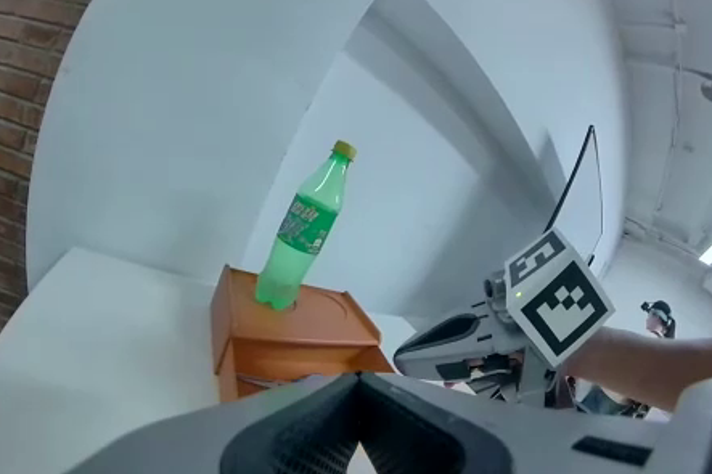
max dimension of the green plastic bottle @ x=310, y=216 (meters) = 0.23
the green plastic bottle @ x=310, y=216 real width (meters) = 0.06
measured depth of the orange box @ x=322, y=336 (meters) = 0.33
